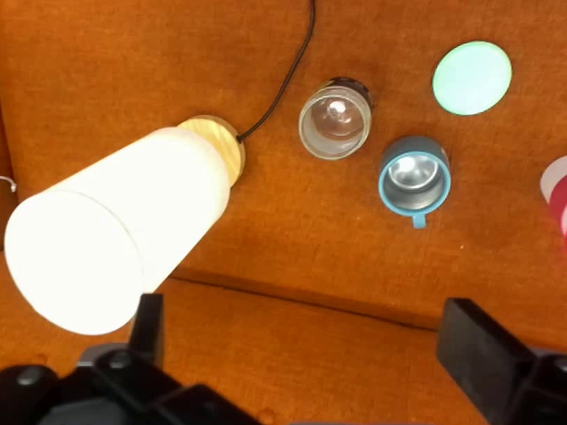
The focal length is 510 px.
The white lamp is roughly 14 cm across.
